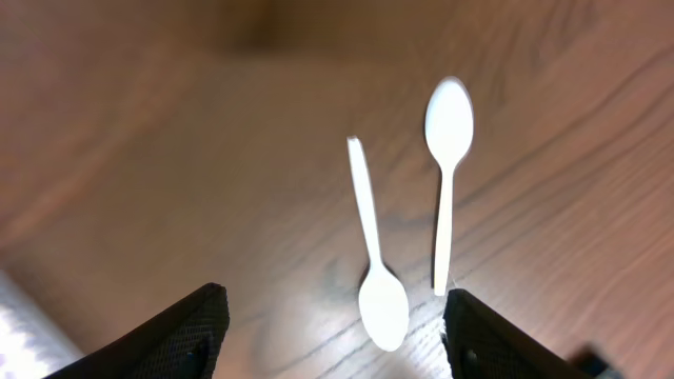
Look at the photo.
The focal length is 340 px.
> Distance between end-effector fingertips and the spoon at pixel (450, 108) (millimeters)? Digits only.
211
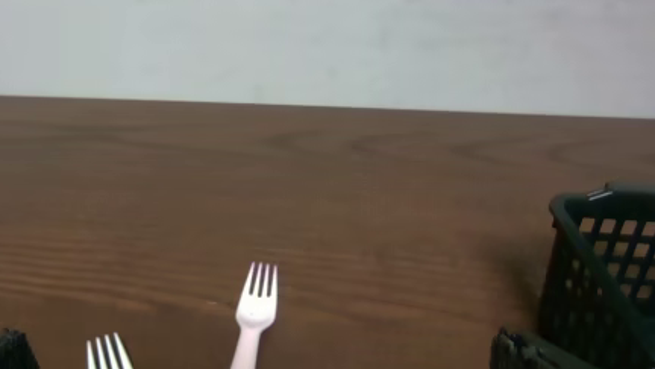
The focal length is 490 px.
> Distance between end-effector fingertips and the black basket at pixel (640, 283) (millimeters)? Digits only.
320
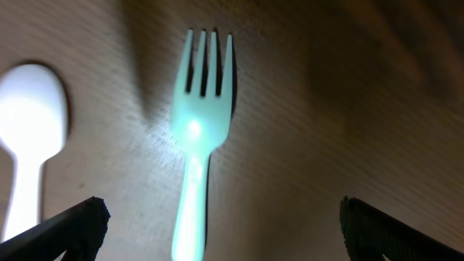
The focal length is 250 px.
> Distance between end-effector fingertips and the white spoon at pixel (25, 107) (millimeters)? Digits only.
104
